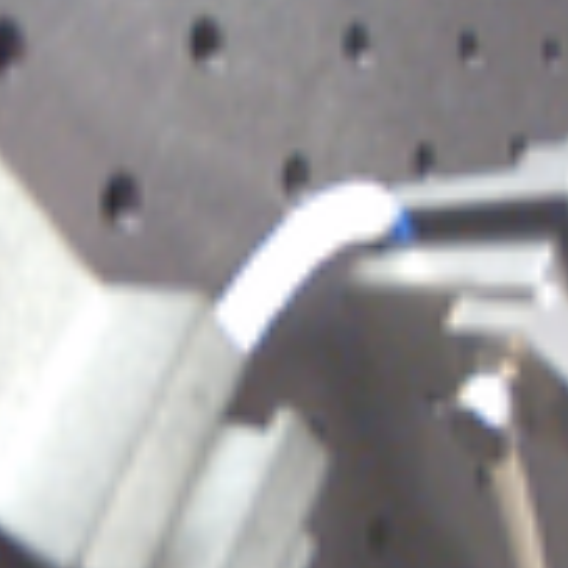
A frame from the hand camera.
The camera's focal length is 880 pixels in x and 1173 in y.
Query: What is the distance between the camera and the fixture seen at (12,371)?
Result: Roughly 11.1cm.
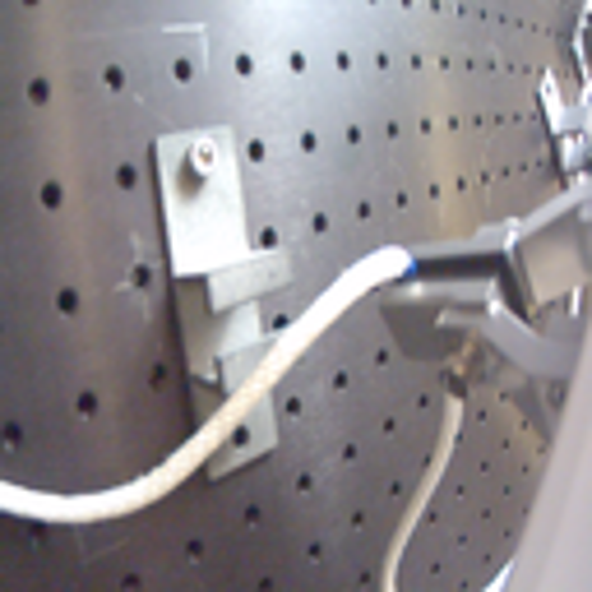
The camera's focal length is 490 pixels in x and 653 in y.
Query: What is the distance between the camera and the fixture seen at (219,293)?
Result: Roughly 13.4cm.
